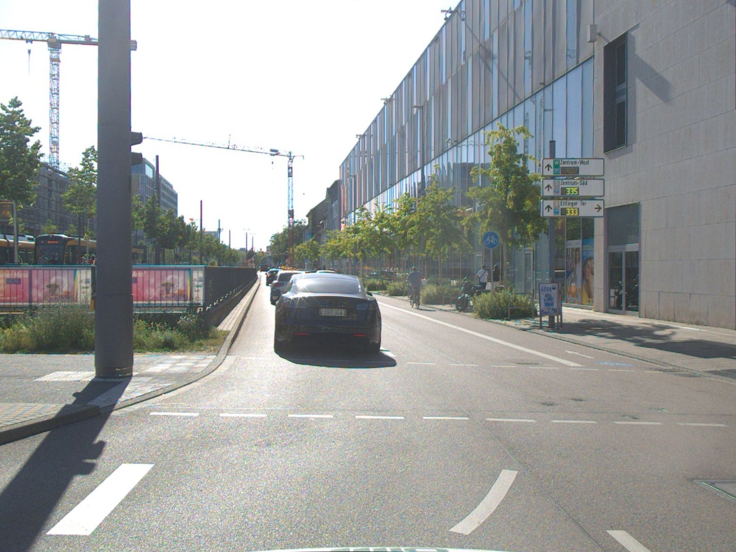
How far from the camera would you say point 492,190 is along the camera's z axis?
89.2ft

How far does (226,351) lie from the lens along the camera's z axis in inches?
521

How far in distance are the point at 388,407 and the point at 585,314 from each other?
19172 mm

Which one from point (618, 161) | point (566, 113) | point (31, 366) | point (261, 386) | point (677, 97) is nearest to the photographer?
point (261, 386)

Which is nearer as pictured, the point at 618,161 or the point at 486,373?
the point at 486,373

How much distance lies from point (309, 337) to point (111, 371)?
146 inches

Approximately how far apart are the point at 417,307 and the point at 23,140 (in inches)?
666

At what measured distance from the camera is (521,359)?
14.0m

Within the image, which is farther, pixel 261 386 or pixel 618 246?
pixel 618 246

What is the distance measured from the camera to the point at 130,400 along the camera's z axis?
8270 mm

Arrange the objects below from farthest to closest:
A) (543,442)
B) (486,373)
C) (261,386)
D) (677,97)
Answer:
(677,97)
(486,373)
(261,386)
(543,442)

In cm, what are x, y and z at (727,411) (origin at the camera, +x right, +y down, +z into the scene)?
(424, 153, 889)

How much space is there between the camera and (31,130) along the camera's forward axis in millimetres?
25274

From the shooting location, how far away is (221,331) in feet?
53.0

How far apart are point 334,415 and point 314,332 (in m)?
4.77

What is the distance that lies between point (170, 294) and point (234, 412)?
30.8ft

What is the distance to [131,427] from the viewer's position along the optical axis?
6928mm

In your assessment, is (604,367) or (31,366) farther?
(604,367)

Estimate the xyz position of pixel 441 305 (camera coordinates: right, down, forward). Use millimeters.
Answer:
(3438, 1324, 34790)

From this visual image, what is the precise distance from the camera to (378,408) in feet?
27.4

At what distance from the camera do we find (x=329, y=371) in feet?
36.3

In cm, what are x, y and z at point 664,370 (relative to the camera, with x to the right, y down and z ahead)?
(530, 161, 1342)

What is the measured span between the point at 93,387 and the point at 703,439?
6807 mm
